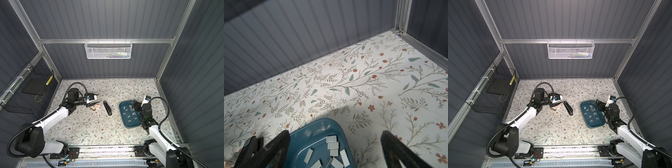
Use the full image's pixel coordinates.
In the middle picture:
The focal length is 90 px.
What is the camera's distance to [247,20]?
387mm

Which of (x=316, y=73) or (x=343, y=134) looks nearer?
(x=343, y=134)

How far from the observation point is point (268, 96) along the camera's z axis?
0.442 metres

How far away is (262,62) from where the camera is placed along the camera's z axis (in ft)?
1.727

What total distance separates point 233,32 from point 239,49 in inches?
3.07

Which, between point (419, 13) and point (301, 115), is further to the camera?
point (419, 13)

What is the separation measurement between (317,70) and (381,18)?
0.377 meters

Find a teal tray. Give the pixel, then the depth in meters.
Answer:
(322, 120), 0.204 meters

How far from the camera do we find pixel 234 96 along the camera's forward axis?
559 mm

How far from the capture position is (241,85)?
62.2 cm

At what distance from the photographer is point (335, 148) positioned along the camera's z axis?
21.5cm

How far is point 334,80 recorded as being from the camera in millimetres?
361

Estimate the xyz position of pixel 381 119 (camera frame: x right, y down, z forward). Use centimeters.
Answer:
(10.9, 7.9, 22.8)

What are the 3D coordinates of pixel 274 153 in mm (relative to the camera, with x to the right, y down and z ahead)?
(-47, 50, 73)

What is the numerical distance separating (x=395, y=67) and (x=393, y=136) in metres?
0.278

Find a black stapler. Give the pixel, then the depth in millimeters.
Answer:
(248, 147), 259 millimeters

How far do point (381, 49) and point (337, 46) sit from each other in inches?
8.95

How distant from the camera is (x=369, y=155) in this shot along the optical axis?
0.194m
